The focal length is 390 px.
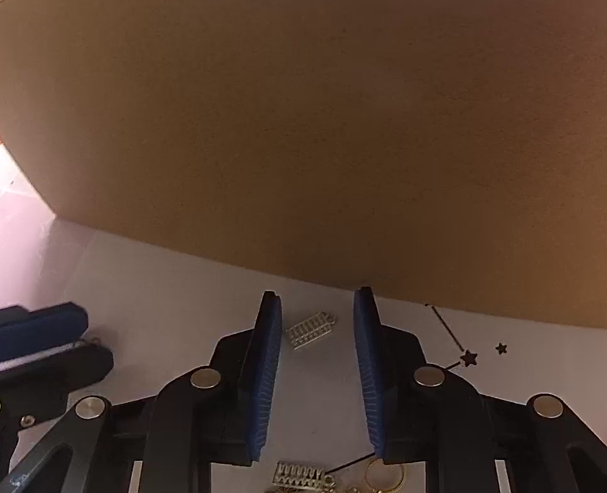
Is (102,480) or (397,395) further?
(397,395)

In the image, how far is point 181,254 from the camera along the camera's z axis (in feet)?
0.492

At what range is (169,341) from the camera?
13.0 cm

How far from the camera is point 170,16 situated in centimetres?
6.4

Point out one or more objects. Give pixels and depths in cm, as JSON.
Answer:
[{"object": "small silver comb-like charm", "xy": [310, 332], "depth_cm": 11.9}]

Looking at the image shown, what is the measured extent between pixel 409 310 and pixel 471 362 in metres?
0.028

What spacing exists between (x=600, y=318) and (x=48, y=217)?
247 millimetres

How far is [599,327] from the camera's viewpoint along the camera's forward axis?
111 millimetres

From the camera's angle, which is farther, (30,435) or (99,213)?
(99,213)

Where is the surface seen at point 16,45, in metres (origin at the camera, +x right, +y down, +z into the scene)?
(-0.086, -0.055, 0.079)

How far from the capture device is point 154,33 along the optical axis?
0.068 meters

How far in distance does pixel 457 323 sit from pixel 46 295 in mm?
165

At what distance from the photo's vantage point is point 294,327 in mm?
120

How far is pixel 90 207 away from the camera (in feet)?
0.480

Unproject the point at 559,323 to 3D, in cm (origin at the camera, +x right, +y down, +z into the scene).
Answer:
(9.0, 3.0, 11.5)

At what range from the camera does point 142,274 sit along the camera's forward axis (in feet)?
0.479

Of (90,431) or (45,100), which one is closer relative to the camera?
(90,431)
